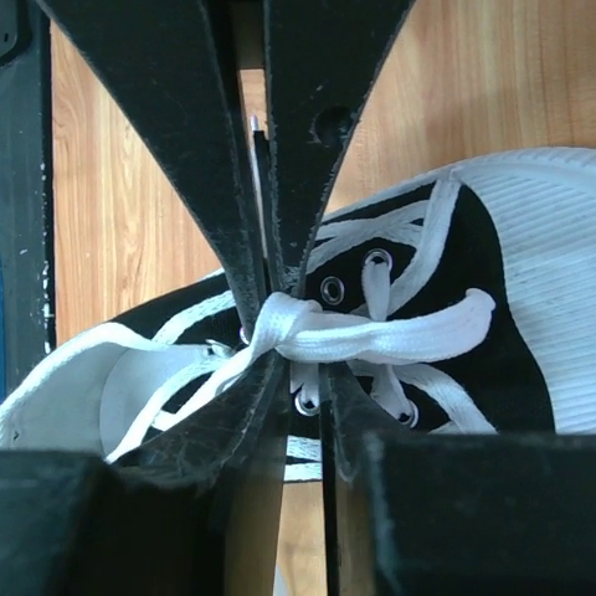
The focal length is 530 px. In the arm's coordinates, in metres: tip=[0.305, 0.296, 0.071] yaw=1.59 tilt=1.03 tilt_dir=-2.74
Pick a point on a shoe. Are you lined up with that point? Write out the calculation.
Shoe: pixel (555, 251)
Spot straight below the gripper: (394, 348)
Offset right in the image ~ 0.064 m
Offset up in the image ~ 0.027 m
Image right, in the arm's axes = (cos(yaw), sin(yaw)) = (cos(1.59), sin(1.59)) = (-0.019, 1.000)
Image up, in the arm's axes = (-sin(yaw), cos(yaw)) = (-1.000, -0.019)
Move = offset right * image right + offset up * image up = 0.064 * (-0.019, 1.000) + 0.027 * (-1.000, -0.019) = (-0.028, 0.063) m
Target = tip + move = (0.305, 0.296) + (-0.028, 0.063) = (0.277, 0.359) m
Length of the move = sqrt((-0.028)**2 + 0.063**2) = 0.069 m
Lined up (within 0.02 m)? 0.069 >= 0.02, so no
